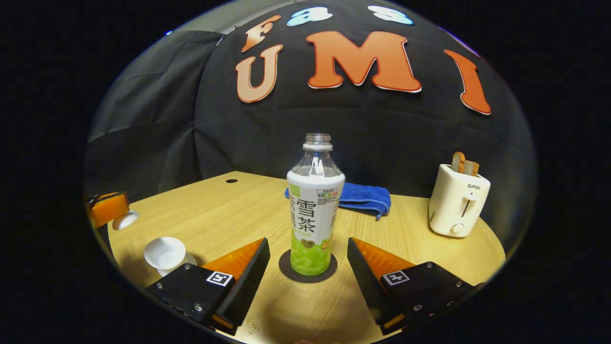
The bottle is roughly 4.6 cm across.
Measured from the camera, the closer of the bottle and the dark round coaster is the bottle.
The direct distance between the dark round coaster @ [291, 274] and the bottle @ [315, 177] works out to 17.0 cm.
